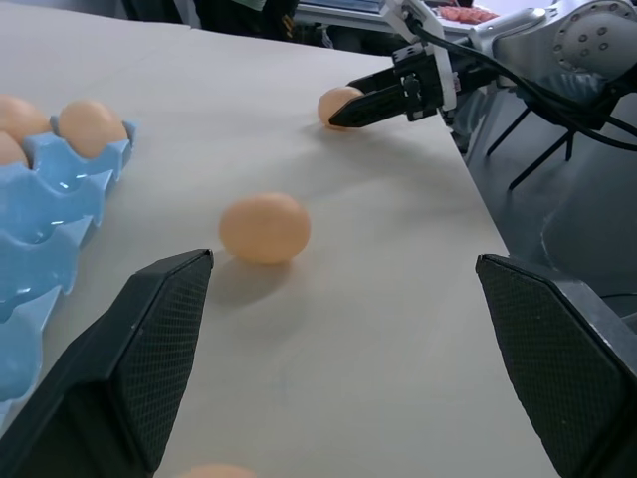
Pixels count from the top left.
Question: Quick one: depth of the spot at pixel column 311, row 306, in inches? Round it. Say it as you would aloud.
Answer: Eight inches

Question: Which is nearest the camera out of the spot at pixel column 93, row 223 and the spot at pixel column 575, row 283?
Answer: The spot at pixel column 575, row 283

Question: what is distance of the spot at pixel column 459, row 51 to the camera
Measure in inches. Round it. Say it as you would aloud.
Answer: Thirteen inches

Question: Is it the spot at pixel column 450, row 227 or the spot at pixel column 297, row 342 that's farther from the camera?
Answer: The spot at pixel column 450, row 227

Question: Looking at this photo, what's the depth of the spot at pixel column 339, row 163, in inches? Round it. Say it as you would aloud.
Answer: Thirteen inches

